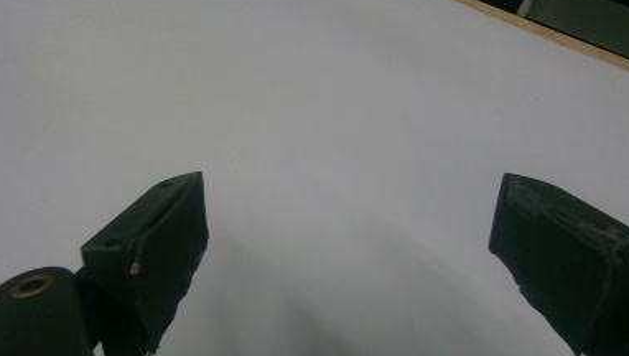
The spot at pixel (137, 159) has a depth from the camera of 17.8 cm.
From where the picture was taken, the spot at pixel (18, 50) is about 22.4 cm away.
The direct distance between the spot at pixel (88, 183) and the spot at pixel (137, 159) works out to 2.4 cm.
